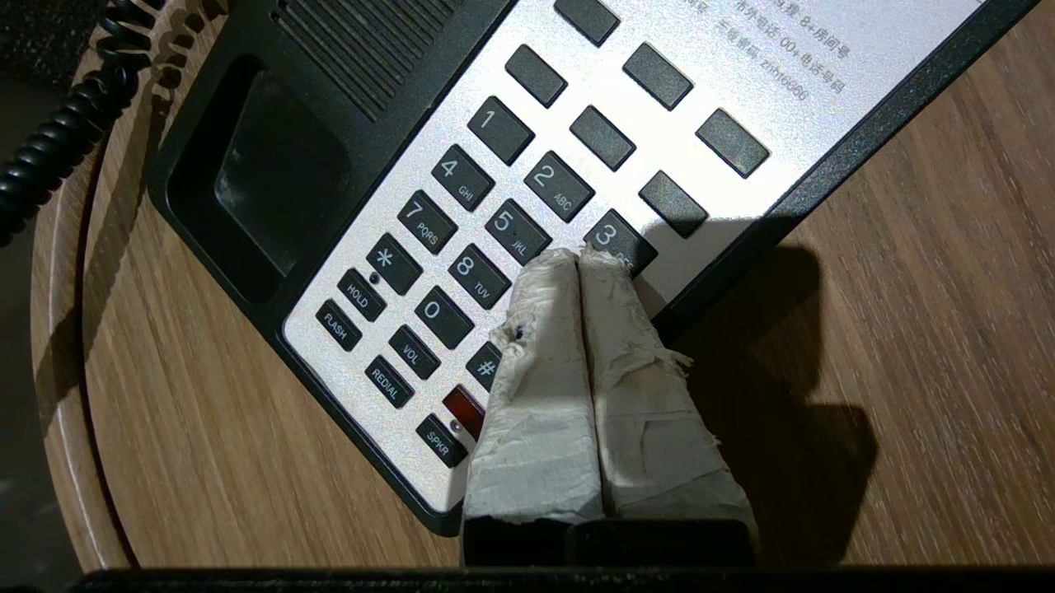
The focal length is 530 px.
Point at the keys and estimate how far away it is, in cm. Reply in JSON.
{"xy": [494, 222], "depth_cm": 13.4}
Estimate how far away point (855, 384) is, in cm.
14.9
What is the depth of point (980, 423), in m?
0.141
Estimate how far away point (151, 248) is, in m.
0.217
